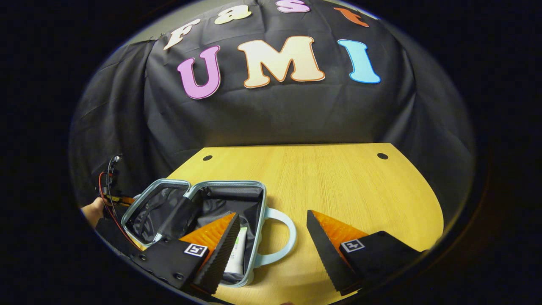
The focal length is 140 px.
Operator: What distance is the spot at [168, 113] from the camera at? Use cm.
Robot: 59.6 centimetres
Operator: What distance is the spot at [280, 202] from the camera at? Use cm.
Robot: 36.2 centimetres
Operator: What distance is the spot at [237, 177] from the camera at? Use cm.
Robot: 48.3 centimetres
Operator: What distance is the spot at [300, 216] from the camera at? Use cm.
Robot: 31.2 centimetres
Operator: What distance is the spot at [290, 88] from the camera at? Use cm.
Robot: 51.6 centimetres
